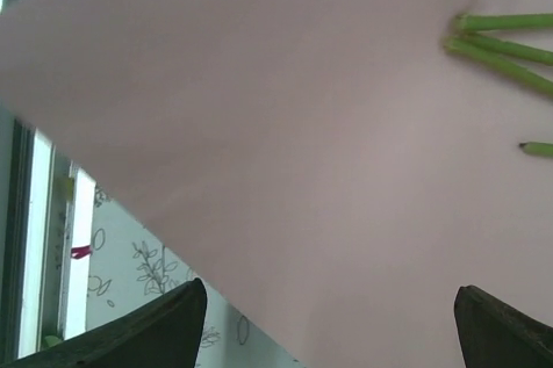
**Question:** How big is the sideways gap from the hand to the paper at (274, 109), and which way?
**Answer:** 0.9 in to the left

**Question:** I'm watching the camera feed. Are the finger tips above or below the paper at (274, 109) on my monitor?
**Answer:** below

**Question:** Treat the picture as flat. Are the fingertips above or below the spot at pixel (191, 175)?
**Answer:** below

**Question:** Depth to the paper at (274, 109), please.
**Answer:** approx. 6.9 in

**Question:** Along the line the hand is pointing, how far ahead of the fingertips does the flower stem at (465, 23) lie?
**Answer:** approx. 4.0 in

